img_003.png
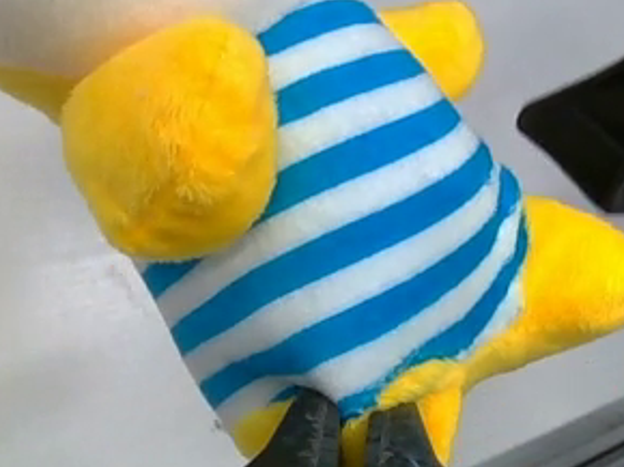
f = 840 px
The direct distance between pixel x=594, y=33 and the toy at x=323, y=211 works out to 53.2 centimetres.
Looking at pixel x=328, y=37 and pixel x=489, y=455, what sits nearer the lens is pixel x=328, y=37.
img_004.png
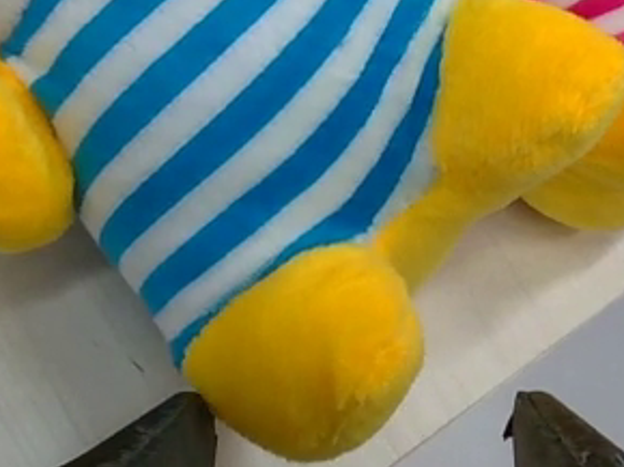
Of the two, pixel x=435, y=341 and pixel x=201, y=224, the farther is pixel x=435, y=341.
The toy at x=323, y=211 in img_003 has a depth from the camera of 12.9 centimetres.
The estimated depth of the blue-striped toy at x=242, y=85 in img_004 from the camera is 13.3 centimetres.
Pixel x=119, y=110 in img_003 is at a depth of 12.0 centimetres.
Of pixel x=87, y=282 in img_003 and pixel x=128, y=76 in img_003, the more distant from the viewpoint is pixel x=87, y=282 in img_003.
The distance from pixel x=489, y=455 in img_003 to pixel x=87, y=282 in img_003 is 24.8 centimetres.
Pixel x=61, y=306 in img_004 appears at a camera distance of 17.8 centimetres.
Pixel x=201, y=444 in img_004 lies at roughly 13.7 centimetres from the camera.
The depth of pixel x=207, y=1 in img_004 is 13.3 centimetres.
